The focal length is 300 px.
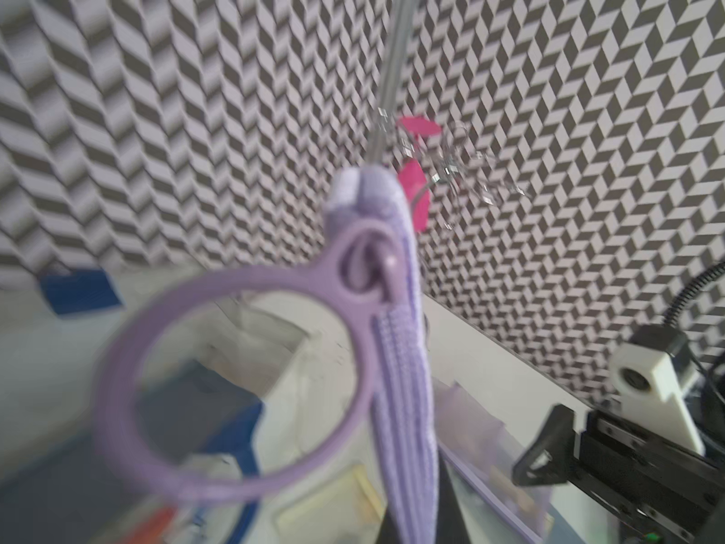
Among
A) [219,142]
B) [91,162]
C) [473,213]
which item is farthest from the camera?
[473,213]

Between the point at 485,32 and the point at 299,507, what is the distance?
2.301ft

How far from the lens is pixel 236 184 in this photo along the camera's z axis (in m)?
0.522

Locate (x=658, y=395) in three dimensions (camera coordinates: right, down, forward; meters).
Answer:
(0.192, 0.075, 0.171)

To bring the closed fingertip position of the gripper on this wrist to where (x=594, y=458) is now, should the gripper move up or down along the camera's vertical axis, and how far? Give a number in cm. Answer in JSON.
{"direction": "down", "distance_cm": 8.9}

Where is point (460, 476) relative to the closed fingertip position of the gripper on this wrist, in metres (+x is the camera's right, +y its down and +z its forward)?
(0.132, 0.227, 0.328)

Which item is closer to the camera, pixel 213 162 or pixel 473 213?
pixel 213 162

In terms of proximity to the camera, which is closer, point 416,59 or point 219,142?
point 219,142

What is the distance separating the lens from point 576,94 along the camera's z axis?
0.448 meters

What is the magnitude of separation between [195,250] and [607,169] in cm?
68.1

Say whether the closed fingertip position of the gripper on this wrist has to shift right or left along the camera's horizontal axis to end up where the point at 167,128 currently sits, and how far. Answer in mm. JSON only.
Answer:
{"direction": "left", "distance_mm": 244}

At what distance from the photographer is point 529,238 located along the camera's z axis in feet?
1.905

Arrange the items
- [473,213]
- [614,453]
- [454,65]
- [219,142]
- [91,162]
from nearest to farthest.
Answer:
[614,453]
[91,162]
[219,142]
[454,65]
[473,213]

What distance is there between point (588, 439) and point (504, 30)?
55.1 centimetres

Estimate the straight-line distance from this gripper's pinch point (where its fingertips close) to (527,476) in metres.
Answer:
0.205

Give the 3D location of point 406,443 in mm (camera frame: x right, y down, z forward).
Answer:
(10, 34, 63)

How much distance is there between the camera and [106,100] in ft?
1.176

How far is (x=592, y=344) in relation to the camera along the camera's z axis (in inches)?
22.73

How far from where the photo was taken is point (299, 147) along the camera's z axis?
586 millimetres

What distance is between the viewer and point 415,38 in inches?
22.20

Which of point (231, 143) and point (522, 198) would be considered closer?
point (231, 143)

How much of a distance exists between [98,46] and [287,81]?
0.225m

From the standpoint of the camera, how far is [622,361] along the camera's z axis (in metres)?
0.184

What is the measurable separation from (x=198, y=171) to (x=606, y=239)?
67.0 cm

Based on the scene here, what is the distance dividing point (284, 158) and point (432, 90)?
302 mm

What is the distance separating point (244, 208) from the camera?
555mm

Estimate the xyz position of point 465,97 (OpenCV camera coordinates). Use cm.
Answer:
(19.2, -29.8, 55.1)
